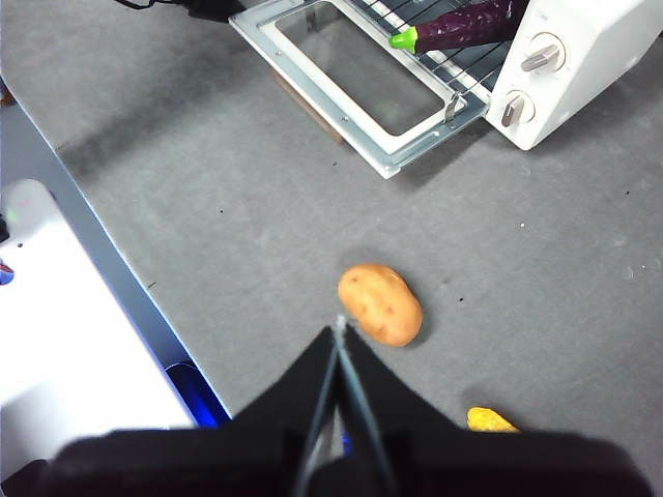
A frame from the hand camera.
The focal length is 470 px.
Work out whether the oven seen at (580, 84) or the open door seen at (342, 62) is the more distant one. The open door is the more distant one.
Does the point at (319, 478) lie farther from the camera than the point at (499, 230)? No.
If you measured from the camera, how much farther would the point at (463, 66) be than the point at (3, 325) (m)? The gap is 0.093m.
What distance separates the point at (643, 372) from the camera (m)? Its depth is about 0.463m.
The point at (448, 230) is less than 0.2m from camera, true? No.
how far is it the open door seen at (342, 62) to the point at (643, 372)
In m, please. I'd say 0.494m.
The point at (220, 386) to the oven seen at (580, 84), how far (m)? About 0.455m apart.
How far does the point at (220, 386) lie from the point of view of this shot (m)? Estimated at 0.457m.
